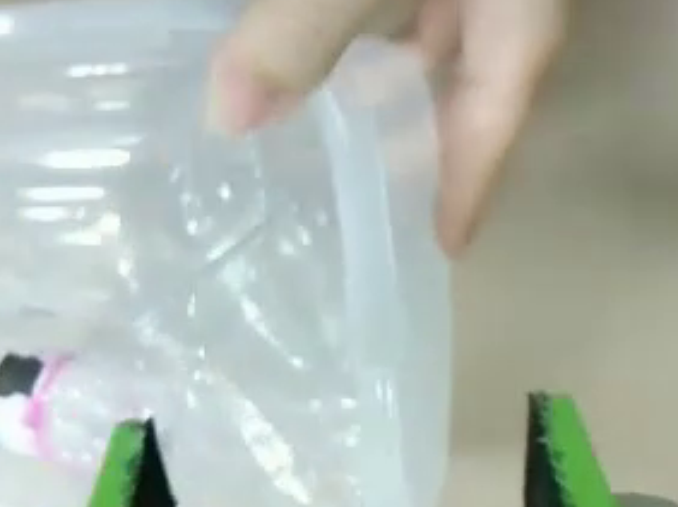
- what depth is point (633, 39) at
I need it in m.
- About 0.329 meters.
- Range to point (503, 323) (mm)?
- Estimated at 384 millimeters.
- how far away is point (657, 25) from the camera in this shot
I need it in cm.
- The camera is 32.4 centimeters from point (657, 25).
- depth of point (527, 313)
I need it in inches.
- Looks like 14.8 inches.
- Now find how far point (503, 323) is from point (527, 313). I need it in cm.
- Straight line: 1.2 centimeters.
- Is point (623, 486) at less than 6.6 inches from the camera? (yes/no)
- no
